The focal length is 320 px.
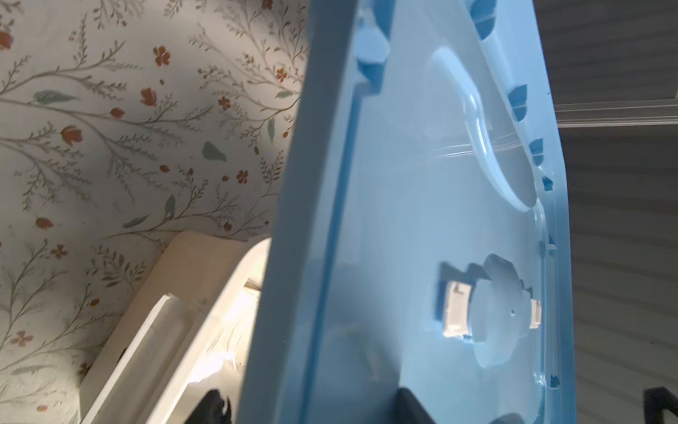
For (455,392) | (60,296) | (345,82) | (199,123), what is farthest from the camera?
(199,123)

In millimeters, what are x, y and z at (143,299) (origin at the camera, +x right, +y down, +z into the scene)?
(-194, 80, 290)

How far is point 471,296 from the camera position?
5.45 inches

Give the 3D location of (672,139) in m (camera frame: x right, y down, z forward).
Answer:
(0.623, -0.125, 0.670)

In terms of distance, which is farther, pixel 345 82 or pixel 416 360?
pixel 416 360

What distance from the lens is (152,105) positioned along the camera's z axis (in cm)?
29.9

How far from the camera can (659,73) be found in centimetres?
58.0

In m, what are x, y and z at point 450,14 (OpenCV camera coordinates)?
(0.038, -0.063, 0.117)

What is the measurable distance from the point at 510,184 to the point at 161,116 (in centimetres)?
30.8

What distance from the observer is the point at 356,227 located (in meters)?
0.079

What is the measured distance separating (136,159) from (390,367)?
30.8cm

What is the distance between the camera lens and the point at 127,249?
0.972 feet

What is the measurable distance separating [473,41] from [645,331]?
2.585ft

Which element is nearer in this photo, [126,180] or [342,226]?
[342,226]

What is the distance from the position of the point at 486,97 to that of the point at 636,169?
2.458 ft

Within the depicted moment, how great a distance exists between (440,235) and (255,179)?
1.043 ft

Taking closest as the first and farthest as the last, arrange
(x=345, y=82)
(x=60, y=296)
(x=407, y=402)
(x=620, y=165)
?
(x=345, y=82)
(x=407, y=402)
(x=60, y=296)
(x=620, y=165)

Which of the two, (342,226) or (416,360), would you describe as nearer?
(342,226)

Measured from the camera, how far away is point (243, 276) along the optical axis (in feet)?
0.669

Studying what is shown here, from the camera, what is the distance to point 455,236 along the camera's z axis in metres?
0.130

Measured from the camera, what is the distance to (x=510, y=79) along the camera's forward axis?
0.562 ft

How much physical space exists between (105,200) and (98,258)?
5.3 cm

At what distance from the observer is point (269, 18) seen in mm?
381
